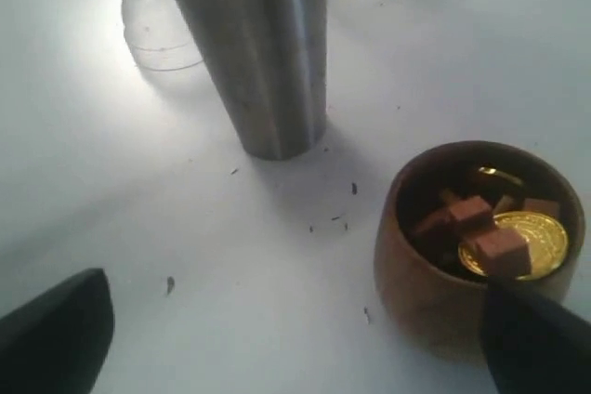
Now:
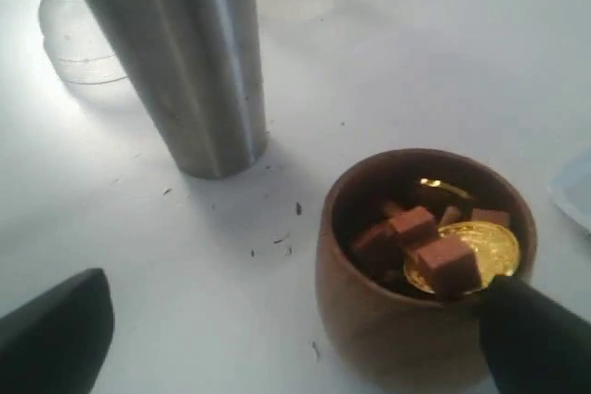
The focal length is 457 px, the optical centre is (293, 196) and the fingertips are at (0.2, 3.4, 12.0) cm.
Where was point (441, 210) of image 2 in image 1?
[496, 198]
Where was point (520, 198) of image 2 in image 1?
[571, 190]
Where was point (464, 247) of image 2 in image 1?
[518, 239]
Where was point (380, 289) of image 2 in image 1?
[439, 272]
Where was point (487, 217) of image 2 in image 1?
[538, 207]
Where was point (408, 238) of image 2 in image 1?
[466, 226]
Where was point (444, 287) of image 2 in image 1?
[498, 273]
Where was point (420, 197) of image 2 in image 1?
[477, 184]
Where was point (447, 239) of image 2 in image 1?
[503, 230]
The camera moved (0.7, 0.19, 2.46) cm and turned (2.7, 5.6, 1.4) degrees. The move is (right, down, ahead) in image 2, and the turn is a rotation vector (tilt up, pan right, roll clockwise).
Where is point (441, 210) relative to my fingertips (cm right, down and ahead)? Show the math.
In image 1: (496, 198)
Lens distortion: small
Corrected for the turn = (496, 198) rotated by (-2.7, -5.6, -1.4) degrees = (445, 215)
Parallax in y = 215 − 210 = 5 px, too small to triangulate
Estimated depth ≈ 16.5 cm
Right of the camera = (x − centre x) × depth ÷ focal length = (441 − 293) × 16.5 ÷ 457 = 5.3 cm
Down from the camera = (y − centre y) × depth ÷ focal length = (210 − 196) × 16.5 ÷ 457 = 0.5 cm
From the fingertips = (right, down, depth) − fingertips = (5.3, 0.5, 16.5) − (0.2, 3.4, 12.0) = (5.1, -2.9, 4.5) cm
Would the fingertips close on that exact spot? no
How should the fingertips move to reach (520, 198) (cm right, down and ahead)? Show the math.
In image 1: (571, 190)
Lens distortion: small
Corrected for the turn = (571, 190) rotated by (-2.7, -5.6, -1.4) degrees = (513, 205)
Parallax in x = 513 − 520 = -7 px, too small to triangulate
Estimated depth ≈ 14.7 cm
Right of the camera = (x − centre x) × depth ÷ focal length = (520 − 293) × 14.7 ÷ 457 = 7.3 cm
Down from the camera = (y − centre y) × depth ÷ focal length = (198 − 196) × 14.7 ÷ 457 = 0.1 cm
From the fingertips = (right, down, depth) − fingertips = (7.3, 0.1, 14.7) − (0.2, 3.4, 12.0) = (7.1, -3.3, 2.7) cm
Would the fingertips close on that exact spot? no
